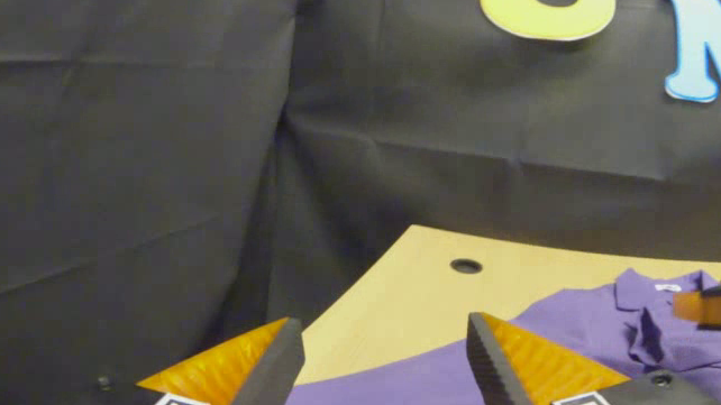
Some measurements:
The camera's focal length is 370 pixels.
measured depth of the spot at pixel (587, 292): 47 centimeters
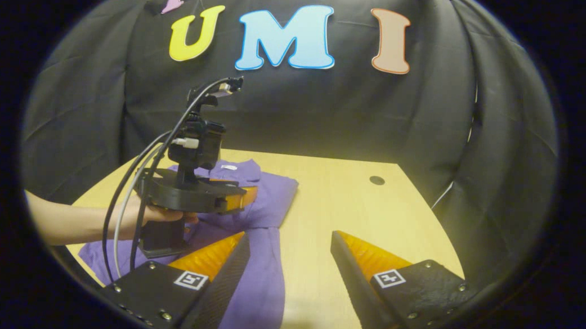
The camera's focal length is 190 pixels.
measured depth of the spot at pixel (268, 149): 68 centimeters
